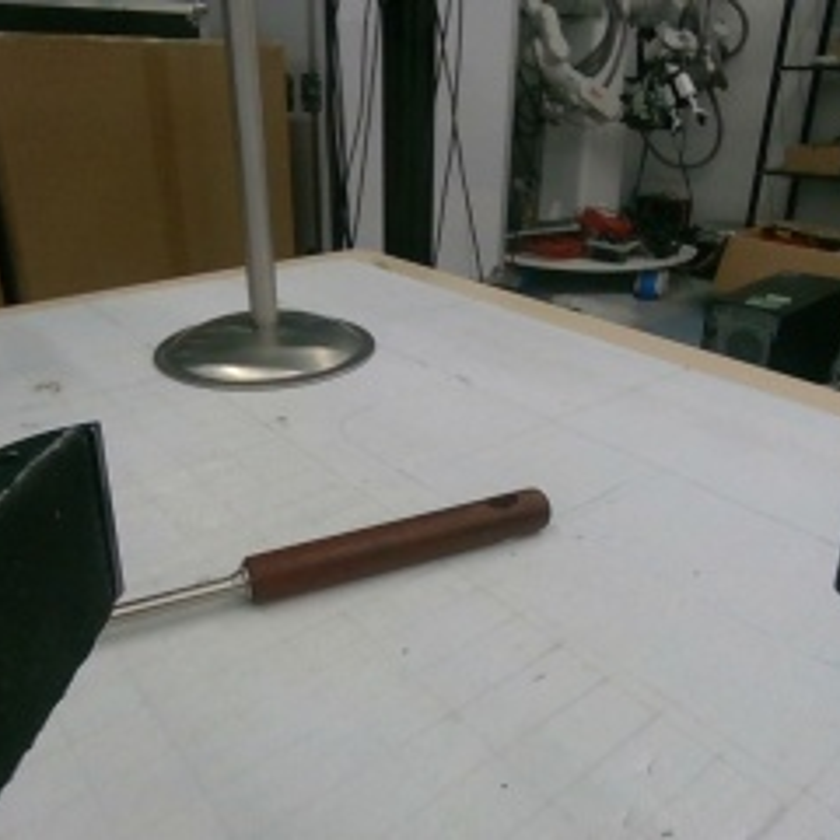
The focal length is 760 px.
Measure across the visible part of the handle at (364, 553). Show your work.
Physical span ≈ 12.0 cm
Endpoints: (250, 581), (546, 509)
Span in pixels = √((546 − 250)² + (581 − 509)²) = 305 px
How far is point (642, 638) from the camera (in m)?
0.250
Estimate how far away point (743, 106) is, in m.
3.163
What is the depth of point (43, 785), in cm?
20.2
